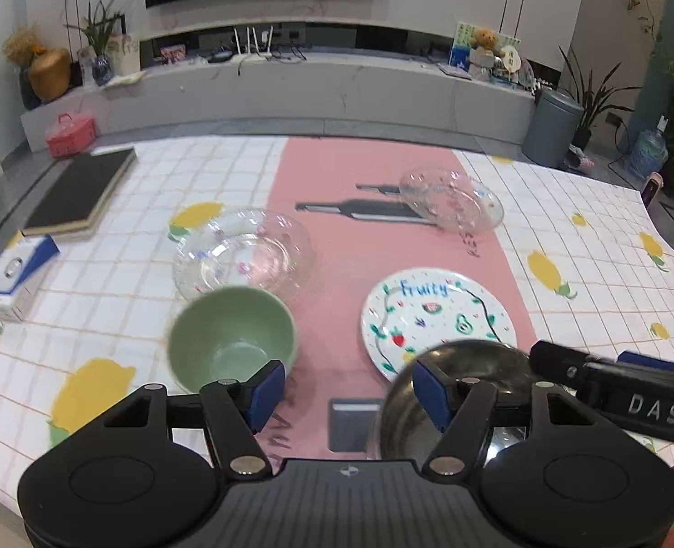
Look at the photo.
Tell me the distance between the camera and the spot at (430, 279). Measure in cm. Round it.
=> I'd say 33 cm.
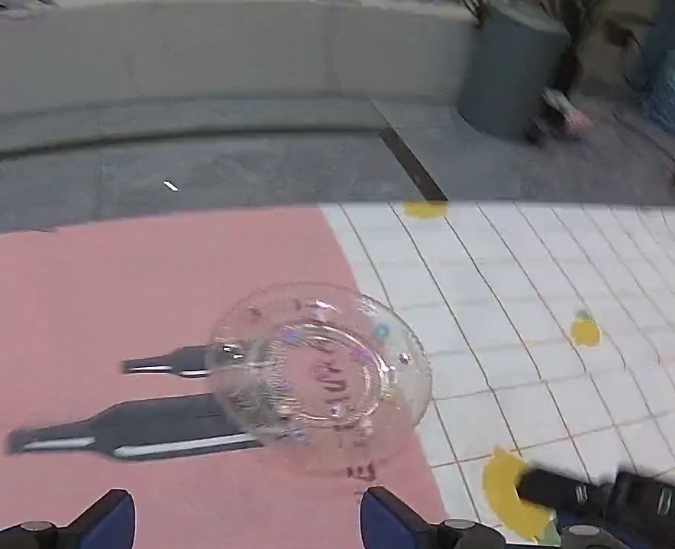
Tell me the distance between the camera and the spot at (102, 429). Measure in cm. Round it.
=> I'd say 31 cm.
